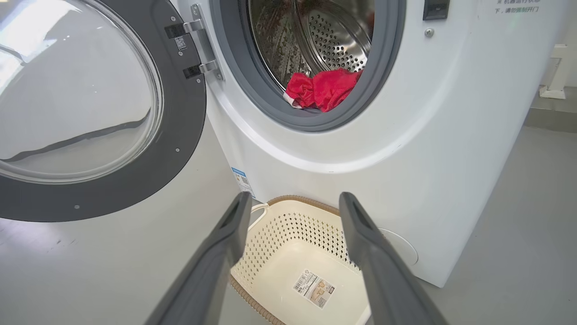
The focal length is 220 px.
Operator: Give the true size of the small warning sticker located at (313,288) along its longest axis.
Robot: 8.0 centimetres.
Operator: Width across the small warning sticker located at (313,288), please.
Robot: 5.5 centimetres.
